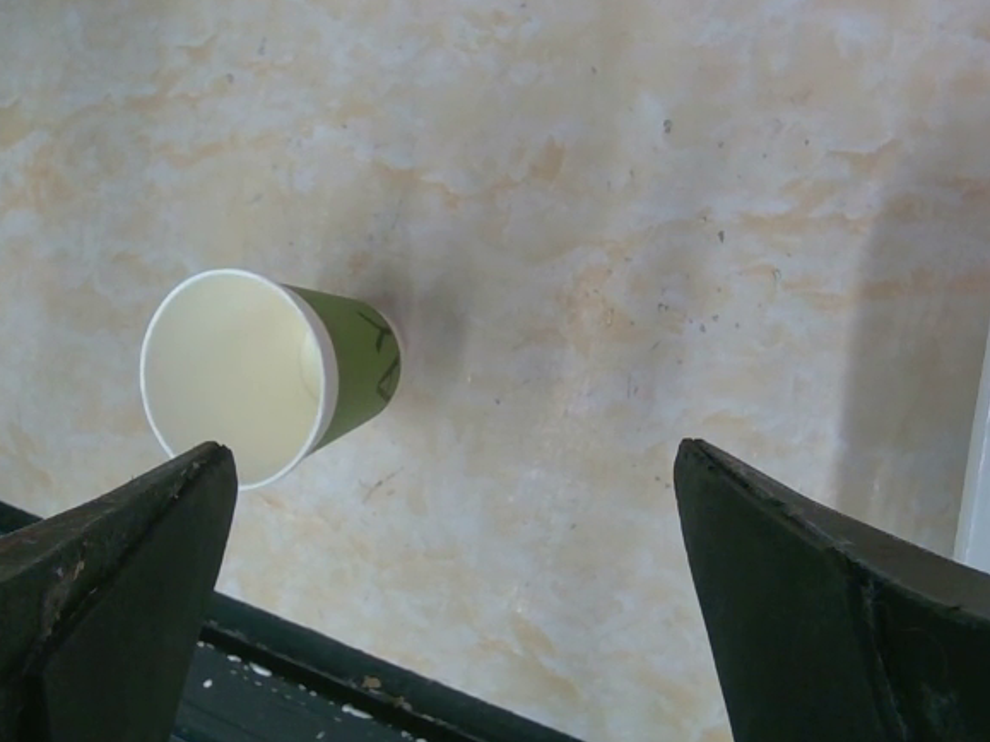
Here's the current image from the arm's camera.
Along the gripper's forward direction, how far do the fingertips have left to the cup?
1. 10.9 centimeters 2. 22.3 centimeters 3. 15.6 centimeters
3
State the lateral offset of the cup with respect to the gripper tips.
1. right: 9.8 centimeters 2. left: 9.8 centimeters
2
